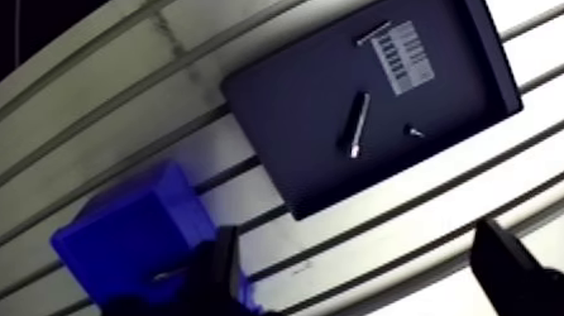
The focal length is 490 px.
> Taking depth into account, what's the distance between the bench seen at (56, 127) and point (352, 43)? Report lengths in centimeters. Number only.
25.5
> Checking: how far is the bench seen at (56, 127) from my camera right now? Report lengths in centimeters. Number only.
38.5
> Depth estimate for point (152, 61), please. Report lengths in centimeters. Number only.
37.0
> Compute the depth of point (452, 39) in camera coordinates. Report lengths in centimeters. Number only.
36.0
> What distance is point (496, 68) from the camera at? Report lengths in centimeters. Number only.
34.9
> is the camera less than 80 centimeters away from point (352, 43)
Yes.
